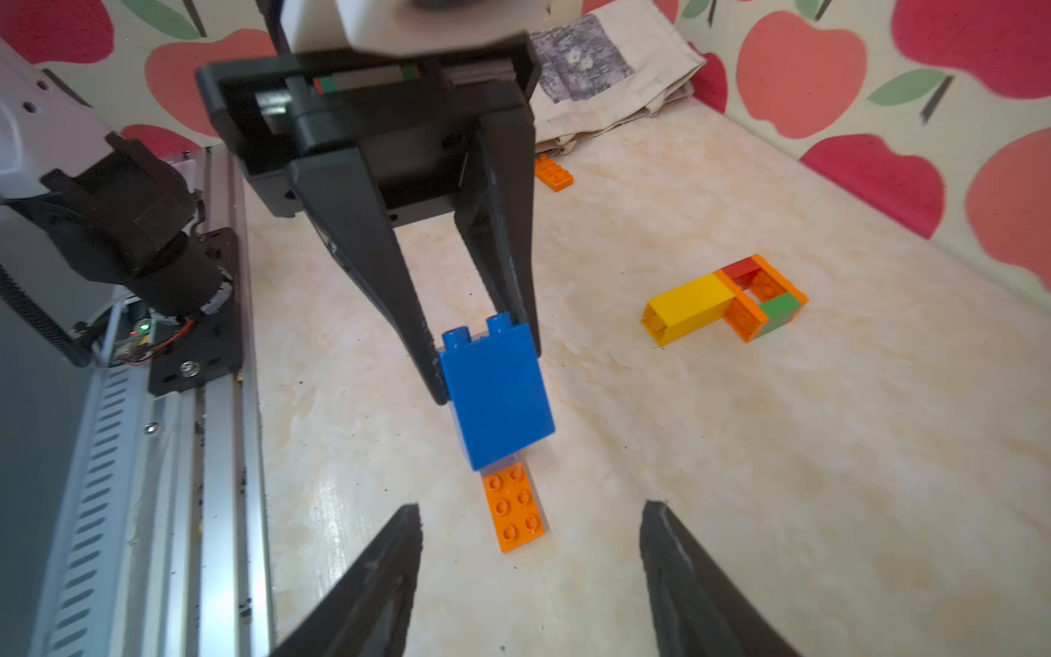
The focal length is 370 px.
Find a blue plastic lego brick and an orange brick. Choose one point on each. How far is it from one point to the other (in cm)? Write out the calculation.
Blue plastic lego brick: pixel (494, 381), depth ~ 12.2 cm
Orange brick: pixel (509, 491), depth ~ 27.2 cm
Difference across the image ~ 10.0 cm
Depth difference = 27.2 - 12.2 = 15.0 cm
Straight-line distance = sqrt(difference across the image**2 + depth difference**2) = sqrt(10.0**2 + 15.0**2) = 18.0 cm
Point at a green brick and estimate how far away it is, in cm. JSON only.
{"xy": [783, 306], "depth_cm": 34.0}
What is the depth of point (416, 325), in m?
0.12
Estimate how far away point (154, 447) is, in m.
0.30
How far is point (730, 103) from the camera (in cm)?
61.6
